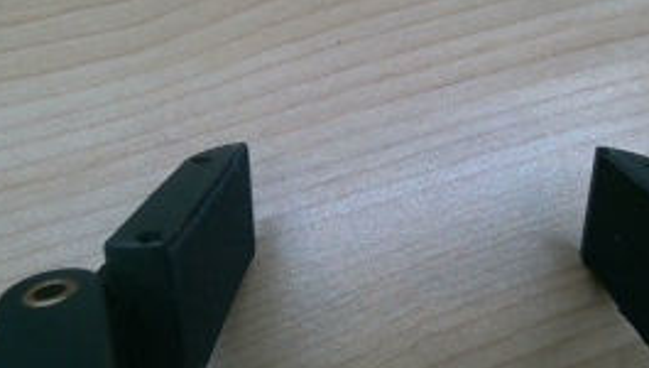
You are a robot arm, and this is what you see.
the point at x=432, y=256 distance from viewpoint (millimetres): 108
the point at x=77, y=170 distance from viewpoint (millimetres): 122
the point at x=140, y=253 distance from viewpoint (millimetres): 67
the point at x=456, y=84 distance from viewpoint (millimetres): 126
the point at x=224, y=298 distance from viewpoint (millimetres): 84
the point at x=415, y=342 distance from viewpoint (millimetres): 101
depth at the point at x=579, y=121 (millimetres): 119
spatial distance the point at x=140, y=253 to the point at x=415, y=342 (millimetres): 57
